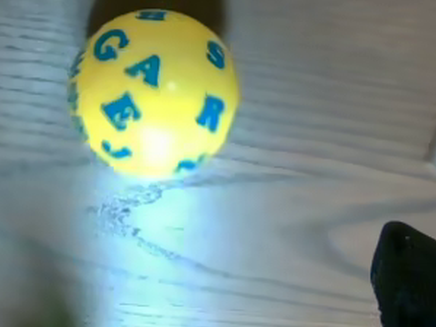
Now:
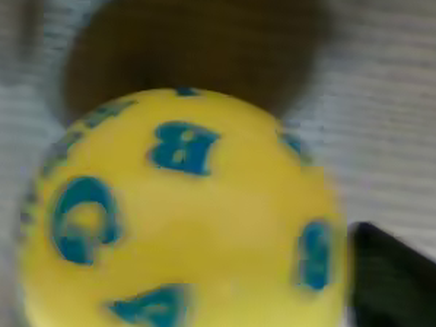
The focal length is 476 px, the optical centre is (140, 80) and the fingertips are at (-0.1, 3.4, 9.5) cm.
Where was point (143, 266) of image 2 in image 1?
[138, 52]
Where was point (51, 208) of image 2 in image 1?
[94, 46]
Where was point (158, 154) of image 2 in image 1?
[141, 16]
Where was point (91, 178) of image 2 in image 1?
[112, 30]
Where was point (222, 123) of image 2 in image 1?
[169, 11]
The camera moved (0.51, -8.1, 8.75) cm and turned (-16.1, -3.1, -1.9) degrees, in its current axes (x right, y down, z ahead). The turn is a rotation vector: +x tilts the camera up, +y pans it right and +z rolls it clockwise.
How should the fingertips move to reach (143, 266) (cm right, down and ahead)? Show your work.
Match in image 1: (138, 52)
Lens distortion: small
With the camera's turn undone = (138, 52) rotated by (16.1, 3.1, 1.9) degrees = (168, -88)
Parallax in y = -88 - 266 = -354 px
Pixels from centre = -88 - 80 = -168 px
Depth = (focal length × move down - pixels from centre × move ahead) / parallax = (476 × (-8.1) - (-168) × 8.75) / (-354) = (-3855.6 - (-1470)) / (-354) = -2385.6 / (-354) = 6.7 cm
Right of the camera = (x - centre x) × depth / focal length = (143 - 140) × 6.7 / 476 = 0.0 cm
Down from the camera = (y - centre y) × depth / focal length = (266 - 80) × 6.7 / 476 = 2.6 cm
From the fingertips = (right, down, depth) - fingertips = (0.0, 2.6, 6.7) - (-0.1, 3.4, 9.5) = (0.1, -0.8, -2.8) cm
Would closing now pinch that exact spot? no
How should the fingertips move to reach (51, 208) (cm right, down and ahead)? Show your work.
Match in image 1: (94, 46)
Lens distortion: small
With the camera's turn undone = (94, 46) rotated by (16.1, 3.1, 1.9) degrees = (122, -96)
Parallax in y = -96 - 208 = -304 px
Pixels from centre = -96 - 80 = -176 px
Depth = (focal length × move down - pixels from centre × move ahead) / parallax = (476 × (-8.1) - (-176) × 8.75) / (-304) = (-3855.6 - (-1540)) / (-304) = -2315.6 / (-304) = 7.6 cm
Right of the camera = (x - centre x) × depth / focal length = (51 - 140) × 7.6 / 476 = -1.4 cm
Down from the camera = (y - centre y) × depth / focal length = (208 - 80) × 7.6 / 476 = 2.0 cm
From the fingertips = (right, down, depth) - fingertips = (-1.4, 2.0, 7.6) - (-0.1, 3.4, 9.5) = (-1.3, -1.4, -1.9) cm
Would closing now pinch that exact spot? no
